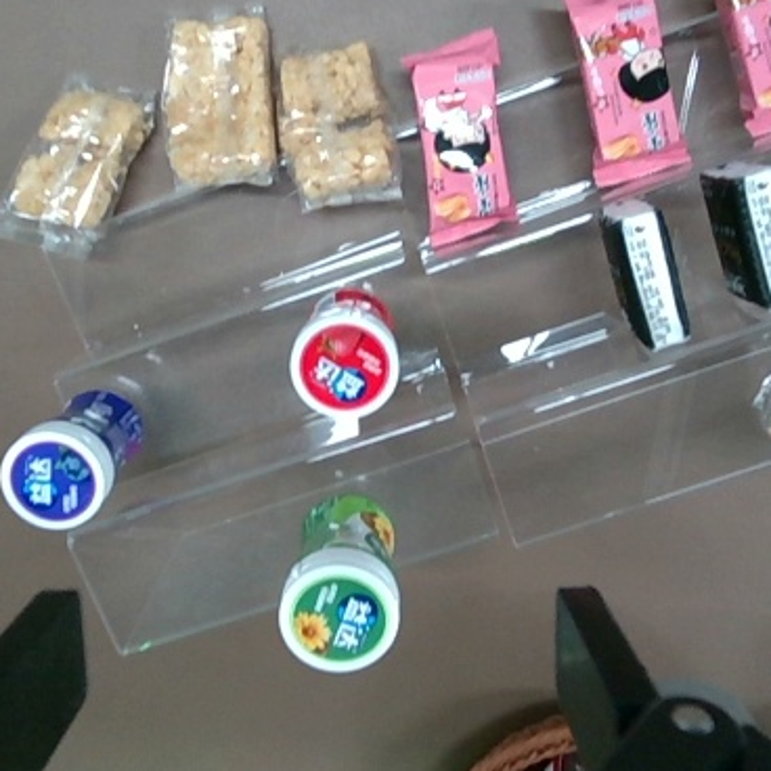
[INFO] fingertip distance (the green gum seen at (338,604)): 22.3 cm.
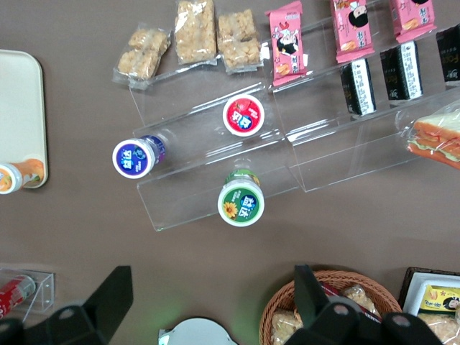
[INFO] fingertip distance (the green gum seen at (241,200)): 17.1 cm.
